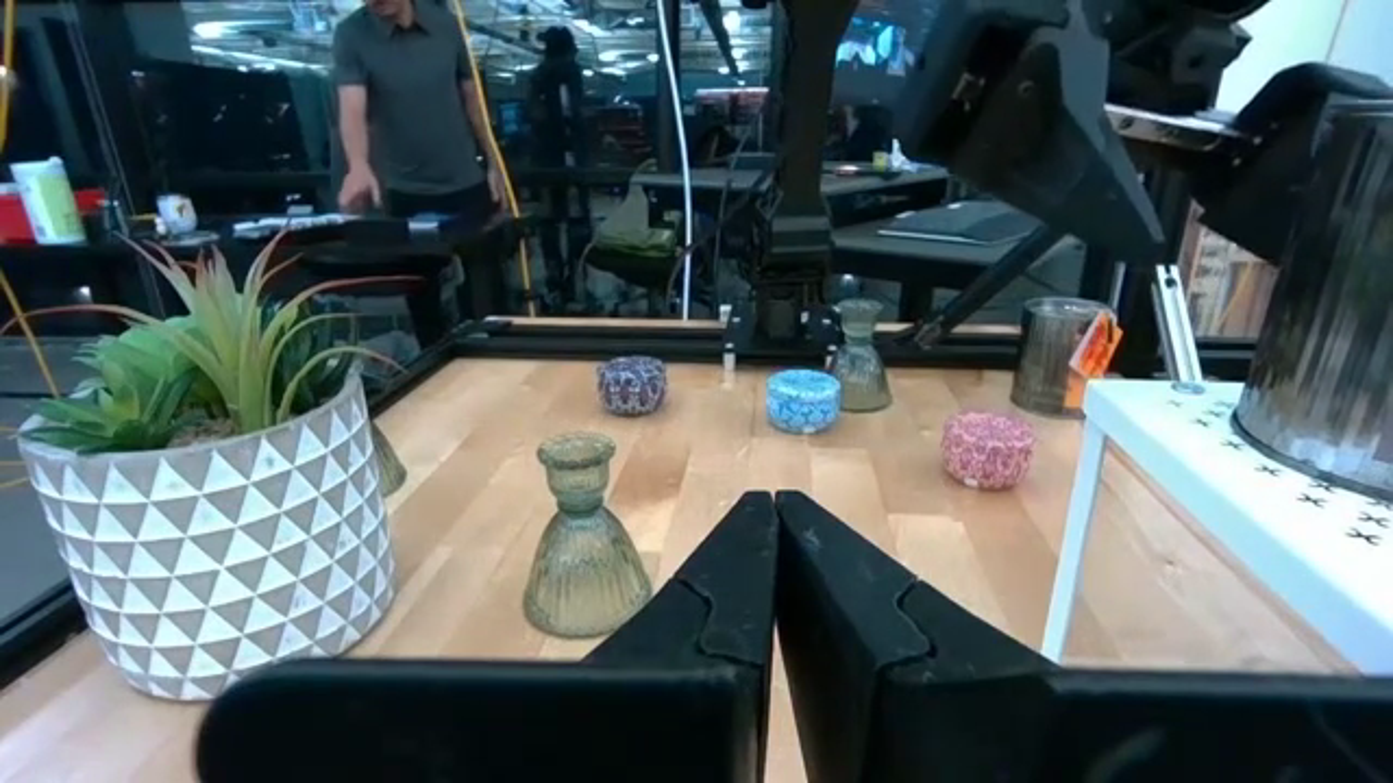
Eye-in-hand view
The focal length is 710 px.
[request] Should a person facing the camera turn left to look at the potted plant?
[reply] No
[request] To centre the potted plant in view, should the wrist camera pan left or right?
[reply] Left
